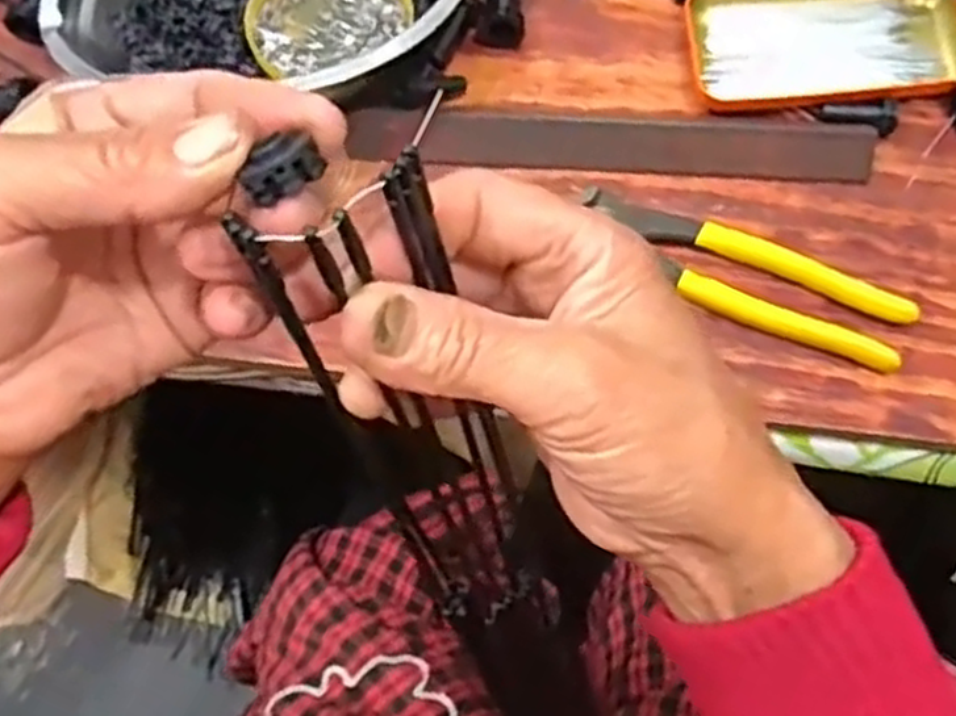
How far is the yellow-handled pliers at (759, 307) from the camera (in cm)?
47.5
